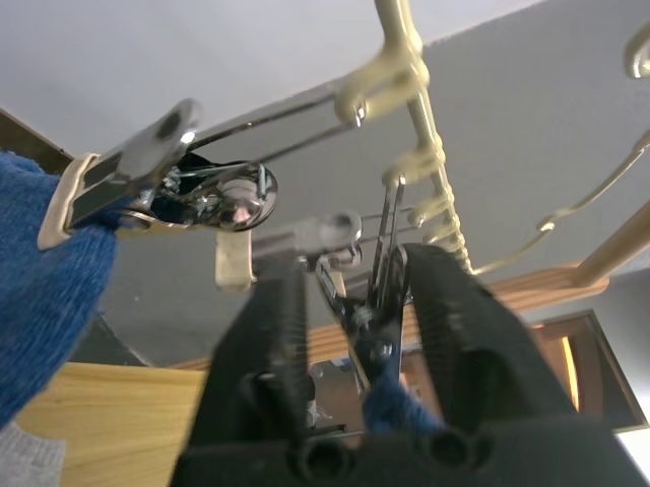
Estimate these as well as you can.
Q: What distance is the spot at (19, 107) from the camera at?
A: 38.8 inches
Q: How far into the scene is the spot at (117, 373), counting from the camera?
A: 12.4 inches
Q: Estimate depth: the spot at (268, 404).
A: 2.7 inches
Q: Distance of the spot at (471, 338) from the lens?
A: 2.7 inches
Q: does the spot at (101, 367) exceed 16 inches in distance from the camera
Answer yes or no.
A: No
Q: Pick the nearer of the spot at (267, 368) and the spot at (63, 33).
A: The spot at (267, 368)
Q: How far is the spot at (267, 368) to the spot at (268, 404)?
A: 0.2 inches
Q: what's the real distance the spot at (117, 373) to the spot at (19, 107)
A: 39.2 inches
